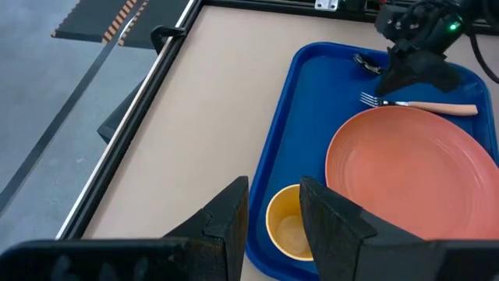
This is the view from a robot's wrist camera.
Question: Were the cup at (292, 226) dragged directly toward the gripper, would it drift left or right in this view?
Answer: left

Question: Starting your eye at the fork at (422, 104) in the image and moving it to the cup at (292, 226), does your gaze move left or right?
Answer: left

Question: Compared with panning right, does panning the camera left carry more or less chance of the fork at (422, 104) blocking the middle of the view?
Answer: less

